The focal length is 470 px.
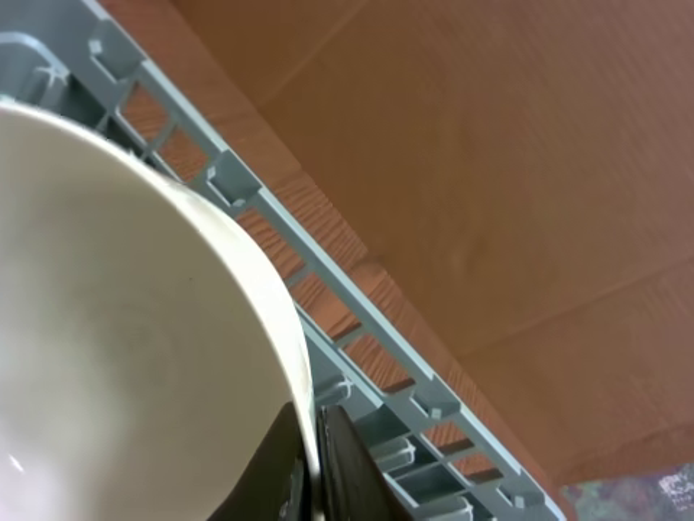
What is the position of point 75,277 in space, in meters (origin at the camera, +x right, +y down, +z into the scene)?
(-0.061, 0.004, 0.101)

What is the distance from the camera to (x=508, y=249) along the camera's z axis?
50.1cm

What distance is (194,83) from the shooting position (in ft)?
1.547

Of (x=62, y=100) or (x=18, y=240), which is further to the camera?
(x=62, y=100)

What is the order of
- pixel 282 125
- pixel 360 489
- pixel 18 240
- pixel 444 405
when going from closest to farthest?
pixel 360 489 → pixel 18 240 → pixel 444 405 → pixel 282 125

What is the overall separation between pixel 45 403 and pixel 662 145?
1.583ft

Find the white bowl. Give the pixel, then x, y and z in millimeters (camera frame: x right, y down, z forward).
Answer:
(41, 319), at (-71, 14, 103)

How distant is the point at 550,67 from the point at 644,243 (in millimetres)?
185

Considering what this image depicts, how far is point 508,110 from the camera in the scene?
17.64 inches

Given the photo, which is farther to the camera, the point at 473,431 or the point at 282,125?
the point at 282,125

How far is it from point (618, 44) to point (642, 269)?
20.6 centimetres

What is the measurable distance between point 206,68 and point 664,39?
16.70 inches

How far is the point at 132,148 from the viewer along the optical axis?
0.263 meters

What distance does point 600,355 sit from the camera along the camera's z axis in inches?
20.22

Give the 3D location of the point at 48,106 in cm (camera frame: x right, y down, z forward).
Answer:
(-17.0, -8.8, 25.3)

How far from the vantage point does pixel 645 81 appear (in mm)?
406

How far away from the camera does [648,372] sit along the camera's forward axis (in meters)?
0.505

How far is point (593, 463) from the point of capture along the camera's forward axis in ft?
1.871
